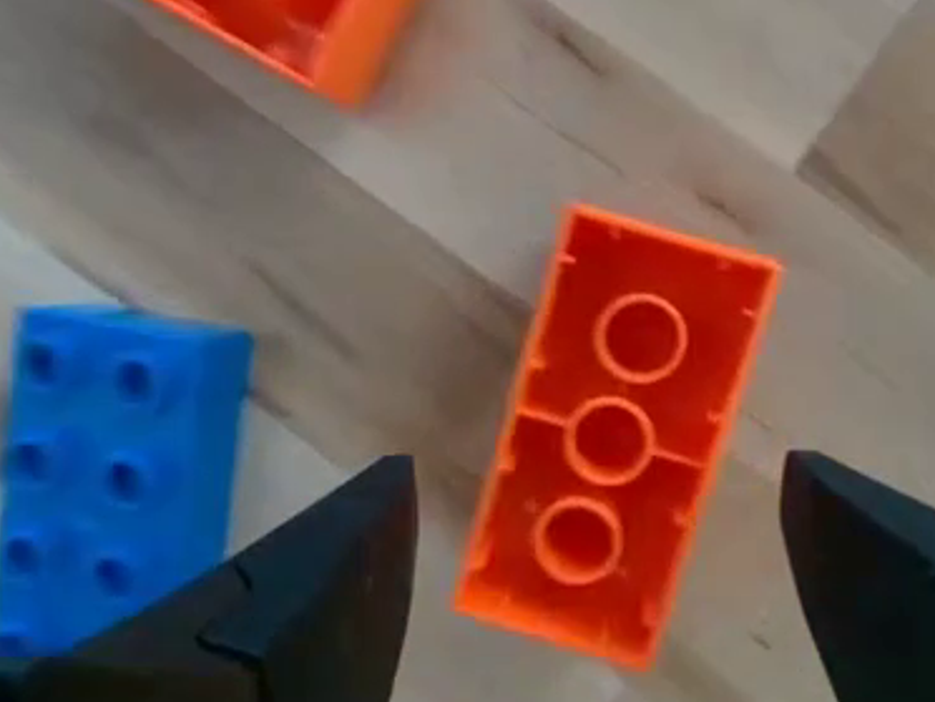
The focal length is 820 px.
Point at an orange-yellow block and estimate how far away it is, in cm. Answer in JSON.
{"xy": [657, 295], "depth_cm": 12.1}
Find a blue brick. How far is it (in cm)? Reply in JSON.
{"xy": [116, 469], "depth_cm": 13.3}
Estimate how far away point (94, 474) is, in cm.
13.3
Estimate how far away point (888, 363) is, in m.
0.139
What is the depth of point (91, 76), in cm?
14.9
